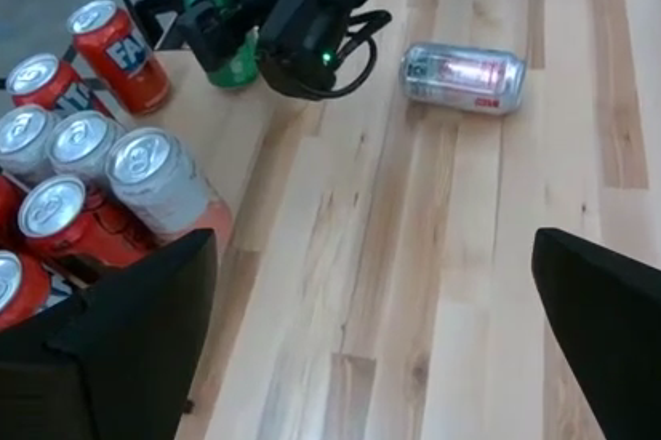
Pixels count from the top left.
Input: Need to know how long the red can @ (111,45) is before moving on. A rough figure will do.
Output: about 13 cm
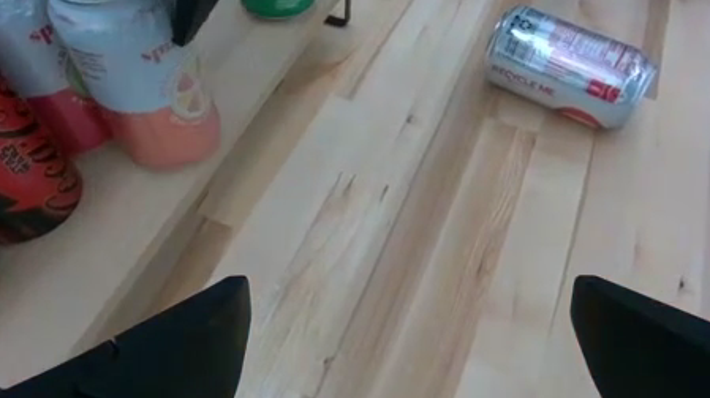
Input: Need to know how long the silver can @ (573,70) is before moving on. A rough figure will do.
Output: about 12 cm
